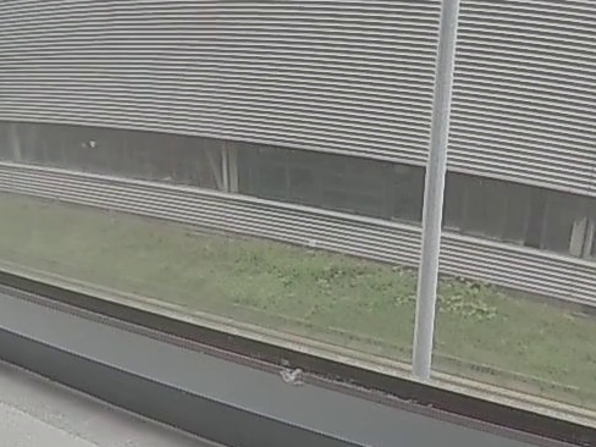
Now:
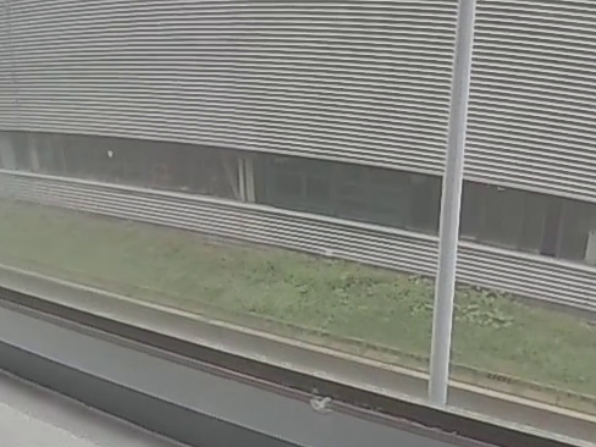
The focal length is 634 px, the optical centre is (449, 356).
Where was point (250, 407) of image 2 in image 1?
[228, 397]
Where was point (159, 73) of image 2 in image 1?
[143, 60]
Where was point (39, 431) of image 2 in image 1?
[14, 421]
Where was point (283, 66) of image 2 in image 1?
[267, 53]
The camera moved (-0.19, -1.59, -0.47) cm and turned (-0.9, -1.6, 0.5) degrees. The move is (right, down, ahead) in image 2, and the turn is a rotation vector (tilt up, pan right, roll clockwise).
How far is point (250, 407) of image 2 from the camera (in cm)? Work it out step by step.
In image 1: (228, 397)
Lens distortion: too large to triangulate
Depth ≈ 55.5 cm
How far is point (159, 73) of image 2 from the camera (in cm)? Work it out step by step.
In image 1: (143, 60)
Lens distortion: too large to triangulate
Depth ≈ 50.3 cm
